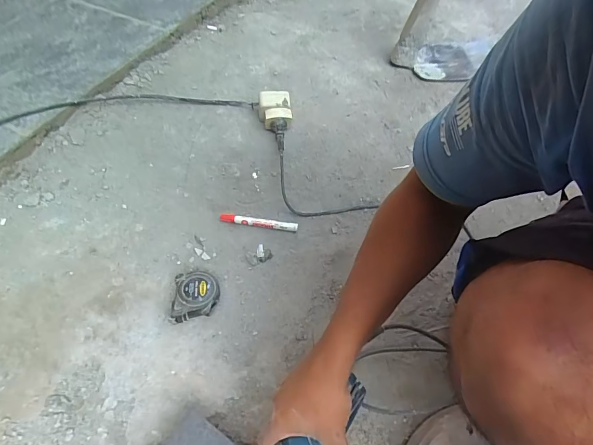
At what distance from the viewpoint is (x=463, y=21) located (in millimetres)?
1150

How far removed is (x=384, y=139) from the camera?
2.799 feet

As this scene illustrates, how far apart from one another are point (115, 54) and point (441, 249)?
2.945ft

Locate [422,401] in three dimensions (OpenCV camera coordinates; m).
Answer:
(0.191, 0.270, 0.567)

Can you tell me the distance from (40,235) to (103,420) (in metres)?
0.352

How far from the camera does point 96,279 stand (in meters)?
0.632

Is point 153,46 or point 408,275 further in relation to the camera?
point 153,46

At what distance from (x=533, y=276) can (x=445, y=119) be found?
0.160m

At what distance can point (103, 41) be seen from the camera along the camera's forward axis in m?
0.955

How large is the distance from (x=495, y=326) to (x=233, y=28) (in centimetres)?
107.1

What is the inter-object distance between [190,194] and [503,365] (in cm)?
64.3

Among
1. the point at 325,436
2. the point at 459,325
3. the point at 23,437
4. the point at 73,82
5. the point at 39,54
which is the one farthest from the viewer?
the point at 39,54

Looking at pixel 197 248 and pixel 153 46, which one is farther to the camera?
pixel 153 46

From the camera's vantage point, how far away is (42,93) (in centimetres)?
83.7

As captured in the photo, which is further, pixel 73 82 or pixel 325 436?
pixel 73 82

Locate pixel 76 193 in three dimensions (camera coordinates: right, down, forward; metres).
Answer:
(-0.431, -0.057, 0.733)

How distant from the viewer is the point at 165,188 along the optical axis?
2.439 ft

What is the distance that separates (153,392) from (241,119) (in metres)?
0.572

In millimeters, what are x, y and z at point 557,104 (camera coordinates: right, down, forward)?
(153, -69, 220)

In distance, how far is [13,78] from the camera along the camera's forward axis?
872mm

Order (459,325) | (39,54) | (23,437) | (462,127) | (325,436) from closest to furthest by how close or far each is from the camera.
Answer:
(459,325) < (462,127) < (325,436) < (23,437) < (39,54)

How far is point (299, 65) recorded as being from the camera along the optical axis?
94.2 centimetres

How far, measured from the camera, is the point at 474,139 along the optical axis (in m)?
0.295
